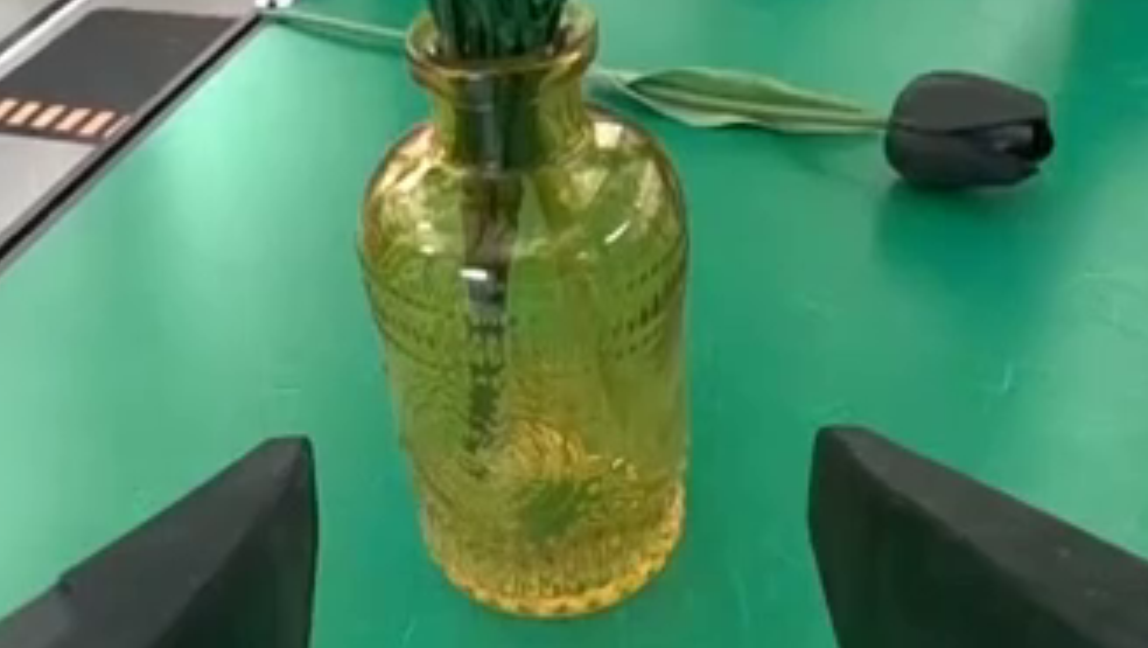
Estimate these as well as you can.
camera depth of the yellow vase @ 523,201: 7.6 in
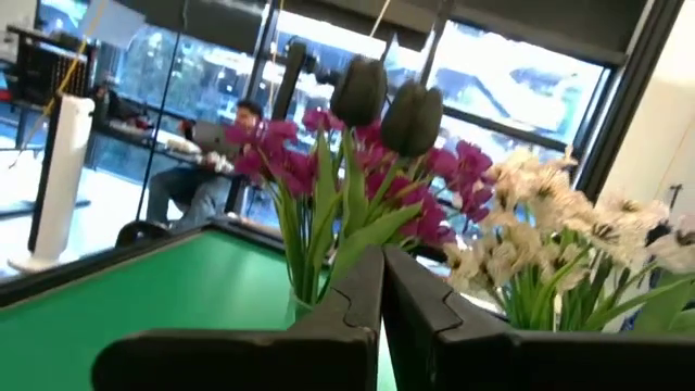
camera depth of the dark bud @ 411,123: 8.6 in
